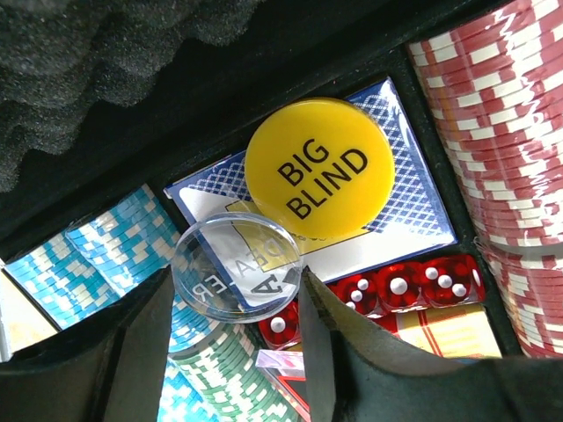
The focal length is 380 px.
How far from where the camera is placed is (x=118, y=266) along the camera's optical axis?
0.470 feet

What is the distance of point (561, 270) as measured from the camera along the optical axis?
11.5cm

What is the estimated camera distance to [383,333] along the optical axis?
88mm

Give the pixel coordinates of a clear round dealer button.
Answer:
[234, 264]

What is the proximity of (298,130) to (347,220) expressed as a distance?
0.118 feet

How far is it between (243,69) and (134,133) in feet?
0.146

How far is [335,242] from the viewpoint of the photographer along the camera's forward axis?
14.5 centimetres

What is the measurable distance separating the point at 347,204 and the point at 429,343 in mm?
75

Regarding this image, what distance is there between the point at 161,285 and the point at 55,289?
0.073 meters

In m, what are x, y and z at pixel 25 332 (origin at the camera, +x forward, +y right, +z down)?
(0.252, -0.181, 0.086)

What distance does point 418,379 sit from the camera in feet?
0.144

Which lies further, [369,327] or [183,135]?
[183,135]

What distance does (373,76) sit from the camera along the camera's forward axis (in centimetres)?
11.7

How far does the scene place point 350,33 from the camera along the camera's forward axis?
104 millimetres

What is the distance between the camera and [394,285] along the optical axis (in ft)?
0.492

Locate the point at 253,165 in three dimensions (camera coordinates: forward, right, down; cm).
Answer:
(12.9, -1.0, -1.5)

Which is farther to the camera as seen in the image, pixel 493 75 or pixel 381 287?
pixel 381 287

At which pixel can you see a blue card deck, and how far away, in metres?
[414,202], 0.133 metres

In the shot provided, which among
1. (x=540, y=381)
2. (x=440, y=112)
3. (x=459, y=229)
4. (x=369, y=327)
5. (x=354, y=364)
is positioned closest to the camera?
(x=540, y=381)
